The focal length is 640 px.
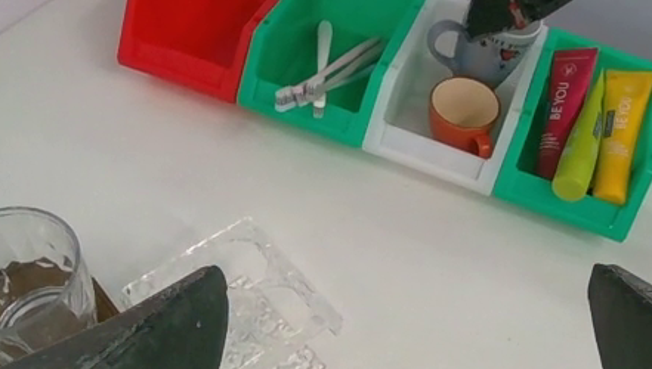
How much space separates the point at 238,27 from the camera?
0.70 m

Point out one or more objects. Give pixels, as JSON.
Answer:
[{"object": "clear textured tray", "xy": [235, 319]}, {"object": "glass", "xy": [9, 281]}]

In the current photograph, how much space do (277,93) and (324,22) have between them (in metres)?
0.17

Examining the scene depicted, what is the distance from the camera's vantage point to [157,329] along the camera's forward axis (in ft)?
0.37

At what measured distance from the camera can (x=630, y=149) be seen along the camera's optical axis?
1.723 feet

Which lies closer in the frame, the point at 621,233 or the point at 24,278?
the point at 24,278

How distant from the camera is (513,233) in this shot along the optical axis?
54.5cm

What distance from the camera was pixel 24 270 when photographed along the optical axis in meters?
0.44

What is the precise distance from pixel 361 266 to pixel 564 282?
17.3cm

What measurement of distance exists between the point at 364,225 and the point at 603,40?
0.41 metres

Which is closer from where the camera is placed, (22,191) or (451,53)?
(22,191)

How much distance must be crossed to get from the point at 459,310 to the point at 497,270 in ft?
0.17

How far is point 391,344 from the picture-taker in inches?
18.95

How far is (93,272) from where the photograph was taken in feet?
1.69

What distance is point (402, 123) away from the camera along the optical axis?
23.26 inches

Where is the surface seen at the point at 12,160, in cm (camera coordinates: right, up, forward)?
(-26.1, 2.0, 57.7)

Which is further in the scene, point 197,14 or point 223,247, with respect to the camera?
point 197,14

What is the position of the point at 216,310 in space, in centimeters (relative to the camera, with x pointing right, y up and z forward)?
(-2.3, -2.8, 14.3)
